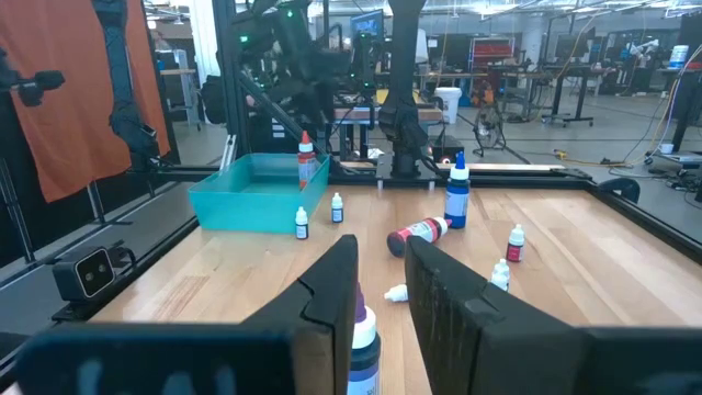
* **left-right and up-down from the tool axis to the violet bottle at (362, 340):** left by 0.003 meters; down by 0.101 meters
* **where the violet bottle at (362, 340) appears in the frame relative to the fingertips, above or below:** below
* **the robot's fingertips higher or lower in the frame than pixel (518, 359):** higher
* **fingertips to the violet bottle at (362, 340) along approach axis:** 0.074 meters
